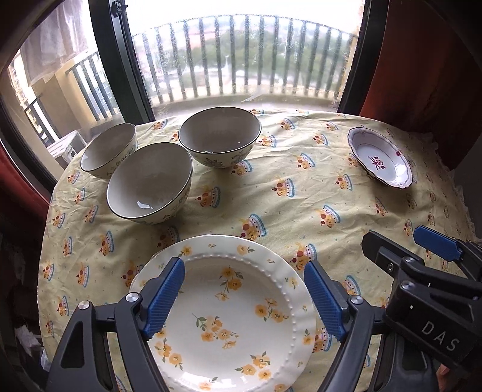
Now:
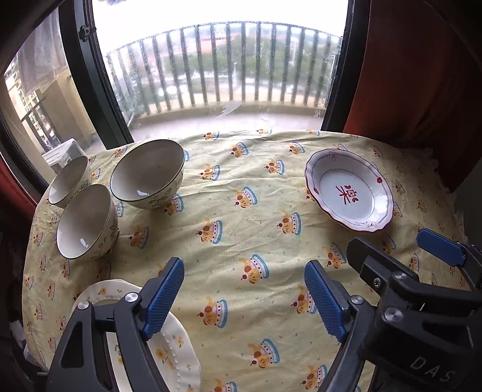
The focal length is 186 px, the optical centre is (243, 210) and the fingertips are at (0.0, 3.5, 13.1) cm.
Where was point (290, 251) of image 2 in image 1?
[350, 202]
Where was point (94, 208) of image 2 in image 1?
[159, 166]
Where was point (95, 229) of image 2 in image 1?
[159, 189]
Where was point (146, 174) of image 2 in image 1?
[211, 137]
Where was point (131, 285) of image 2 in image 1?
[228, 236]
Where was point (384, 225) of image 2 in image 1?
[408, 185]
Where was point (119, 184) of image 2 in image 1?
[188, 142]
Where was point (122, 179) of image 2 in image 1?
[191, 138]
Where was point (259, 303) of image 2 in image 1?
[338, 243]
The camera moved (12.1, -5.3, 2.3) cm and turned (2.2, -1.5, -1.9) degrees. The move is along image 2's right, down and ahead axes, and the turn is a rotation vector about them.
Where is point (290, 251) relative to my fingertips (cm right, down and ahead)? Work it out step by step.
Same point in image 1: (350, 202)
Lens distortion: too large to triangulate
Depth: about 24.7 cm
Right of the camera: about 6.6 cm
Down from the camera: about 5.6 cm
Offset = (right, down, depth) - fingertips = (6.6, 5.6, 24.7) - (0.0, 3.5, 13.1) = (6.6, 2.1, 11.6) cm
Between the fingers? no
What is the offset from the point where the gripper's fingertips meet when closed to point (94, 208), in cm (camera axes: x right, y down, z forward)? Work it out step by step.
Same point in image 1: (159, 166)
Lens distortion: too large to triangulate
Depth: about 23.3 cm
Right of the camera: about -24.6 cm
Down from the camera: about -0.4 cm
Offset = (right, down, depth) - fingertips = (-24.6, -0.4, 23.3) - (0.0, 3.5, 13.1) = (-24.6, -3.9, 10.2) cm
Between the fingers? no
